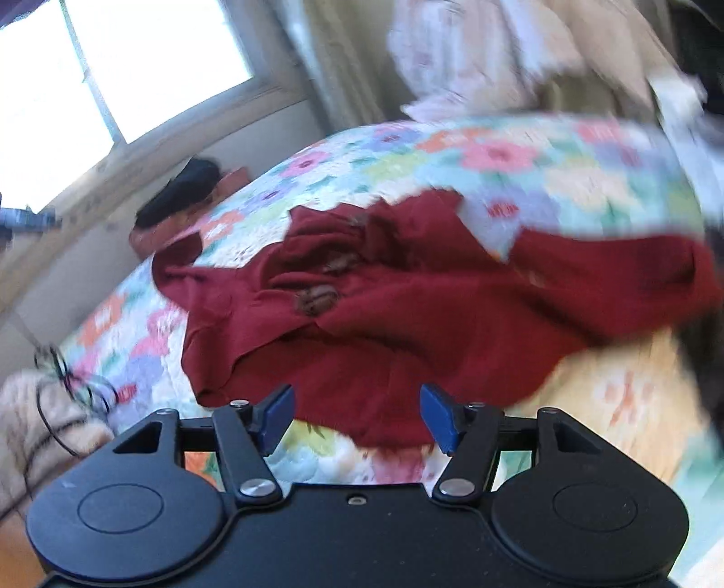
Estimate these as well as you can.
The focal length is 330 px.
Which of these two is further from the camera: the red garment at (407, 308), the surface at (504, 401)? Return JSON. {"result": "red garment at (407, 308)"}
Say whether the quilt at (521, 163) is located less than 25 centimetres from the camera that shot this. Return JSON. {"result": false}
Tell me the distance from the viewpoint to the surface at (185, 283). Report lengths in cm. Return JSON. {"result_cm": 53.1}
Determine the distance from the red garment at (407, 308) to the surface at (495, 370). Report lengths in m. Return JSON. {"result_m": 0.083}
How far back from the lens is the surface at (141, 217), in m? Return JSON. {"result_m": 0.796}
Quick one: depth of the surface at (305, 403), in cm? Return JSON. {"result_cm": 27.3}
